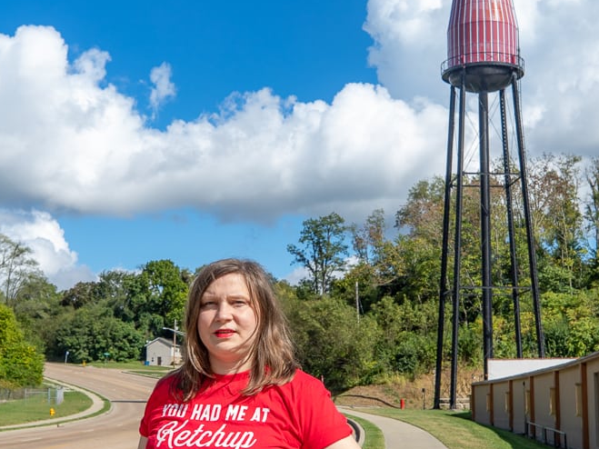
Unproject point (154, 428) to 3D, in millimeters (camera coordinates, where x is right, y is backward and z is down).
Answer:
(-418, -2710, 588)

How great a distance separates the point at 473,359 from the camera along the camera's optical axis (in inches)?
2120

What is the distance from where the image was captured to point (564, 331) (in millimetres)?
47758

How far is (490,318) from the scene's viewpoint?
38.4 meters

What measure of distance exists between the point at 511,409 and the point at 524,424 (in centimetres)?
233

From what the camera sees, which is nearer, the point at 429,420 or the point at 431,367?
the point at 429,420

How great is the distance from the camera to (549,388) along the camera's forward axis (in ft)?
84.4

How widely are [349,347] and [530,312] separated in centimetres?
1157

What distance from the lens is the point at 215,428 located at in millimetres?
2585

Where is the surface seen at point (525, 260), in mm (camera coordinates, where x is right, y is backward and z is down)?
(14922, -62431, 2382)

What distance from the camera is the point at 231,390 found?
2704 mm

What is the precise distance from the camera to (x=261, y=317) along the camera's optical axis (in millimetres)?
2836

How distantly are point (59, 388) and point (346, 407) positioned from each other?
23313mm

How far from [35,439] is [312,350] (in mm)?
31346

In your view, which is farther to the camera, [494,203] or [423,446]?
[494,203]

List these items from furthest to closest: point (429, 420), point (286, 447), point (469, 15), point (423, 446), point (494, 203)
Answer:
point (494, 203)
point (469, 15)
point (429, 420)
point (423, 446)
point (286, 447)

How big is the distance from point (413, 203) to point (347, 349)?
19.1 metres

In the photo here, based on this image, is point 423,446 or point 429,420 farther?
point 429,420

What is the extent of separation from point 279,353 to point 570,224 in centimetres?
6360

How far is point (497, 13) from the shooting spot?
37395mm

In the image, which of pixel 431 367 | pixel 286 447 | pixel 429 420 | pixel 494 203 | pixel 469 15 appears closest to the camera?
pixel 286 447

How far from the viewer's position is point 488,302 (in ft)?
126

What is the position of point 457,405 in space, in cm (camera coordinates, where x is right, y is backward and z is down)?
(782, -4661, 897)
